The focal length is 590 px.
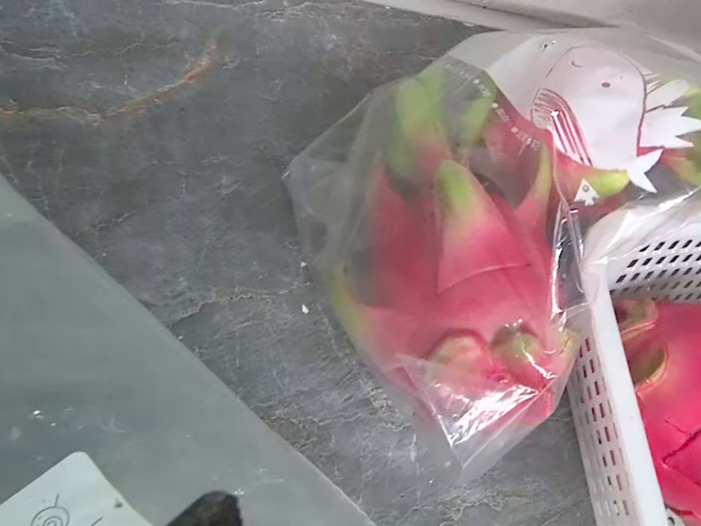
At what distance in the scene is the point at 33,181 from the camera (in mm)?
346

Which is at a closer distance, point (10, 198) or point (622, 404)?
point (622, 404)

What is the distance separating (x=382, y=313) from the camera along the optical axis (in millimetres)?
264

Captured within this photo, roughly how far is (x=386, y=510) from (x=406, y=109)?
0.195 meters

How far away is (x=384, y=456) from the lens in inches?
12.68

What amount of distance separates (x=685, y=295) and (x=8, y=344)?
338mm

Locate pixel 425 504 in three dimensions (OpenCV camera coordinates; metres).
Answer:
(0.043, 0.115, 0.316)

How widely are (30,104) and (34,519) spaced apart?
189mm

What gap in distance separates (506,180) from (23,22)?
281mm

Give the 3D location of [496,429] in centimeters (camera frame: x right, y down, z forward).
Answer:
(6.3, 6.5, 24.6)

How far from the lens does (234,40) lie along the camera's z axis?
39.7cm

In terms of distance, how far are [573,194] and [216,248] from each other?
0.193 m

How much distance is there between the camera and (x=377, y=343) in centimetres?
26.8

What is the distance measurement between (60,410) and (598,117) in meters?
0.268

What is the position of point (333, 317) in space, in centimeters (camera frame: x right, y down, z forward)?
(-0.4, 2.7, 34.4)

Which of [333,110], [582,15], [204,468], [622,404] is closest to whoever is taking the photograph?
[622,404]

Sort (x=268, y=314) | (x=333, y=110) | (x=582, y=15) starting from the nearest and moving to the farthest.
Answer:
(x=268, y=314)
(x=333, y=110)
(x=582, y=15)

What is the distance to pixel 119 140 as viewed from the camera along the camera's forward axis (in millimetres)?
361

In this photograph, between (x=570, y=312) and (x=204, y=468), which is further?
(x=204, y=468)

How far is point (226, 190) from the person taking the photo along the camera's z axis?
1.183 ft

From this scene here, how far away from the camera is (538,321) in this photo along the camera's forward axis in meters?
0.244

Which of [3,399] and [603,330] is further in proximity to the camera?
[3,399]

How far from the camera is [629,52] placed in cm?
27.2
